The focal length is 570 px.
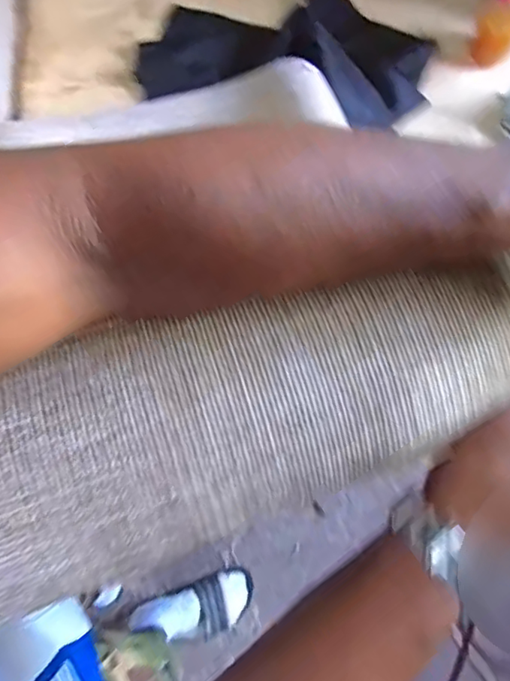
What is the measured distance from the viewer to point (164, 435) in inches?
10.32

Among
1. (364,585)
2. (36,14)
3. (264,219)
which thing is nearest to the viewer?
(264,219)

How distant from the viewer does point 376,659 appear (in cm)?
26.9

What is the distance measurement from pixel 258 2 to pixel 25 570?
3.166 ft

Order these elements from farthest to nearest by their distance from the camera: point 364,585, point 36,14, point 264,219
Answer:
point 36,14, point 364,585, point 264,219

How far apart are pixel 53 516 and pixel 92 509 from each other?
1.6 cm

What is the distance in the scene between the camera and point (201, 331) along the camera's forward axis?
10.69 inches

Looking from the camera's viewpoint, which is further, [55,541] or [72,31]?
[72,31]

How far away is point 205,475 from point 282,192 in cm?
13.1

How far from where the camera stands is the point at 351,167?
22.3cm

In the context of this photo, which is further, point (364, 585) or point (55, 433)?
point (364, 585)

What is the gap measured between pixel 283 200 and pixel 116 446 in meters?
0.130

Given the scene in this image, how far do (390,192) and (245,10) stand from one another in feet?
2.885

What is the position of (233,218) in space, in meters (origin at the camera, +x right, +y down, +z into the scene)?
(-0.008, -0.050, 0.229)

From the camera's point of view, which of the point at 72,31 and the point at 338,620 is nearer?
the point at 338,620

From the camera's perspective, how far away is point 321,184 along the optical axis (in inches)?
8.93

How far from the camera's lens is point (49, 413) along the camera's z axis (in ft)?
0.854

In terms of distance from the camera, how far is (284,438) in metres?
0.268

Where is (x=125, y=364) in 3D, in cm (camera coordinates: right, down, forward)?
(-5.9, 1.0, 26.6)

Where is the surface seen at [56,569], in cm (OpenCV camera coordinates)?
(-8.5, 9.8, 26.1)

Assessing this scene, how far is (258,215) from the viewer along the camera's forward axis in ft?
0.757

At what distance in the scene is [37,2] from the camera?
0.948 m

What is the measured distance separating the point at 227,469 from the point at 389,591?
98mm
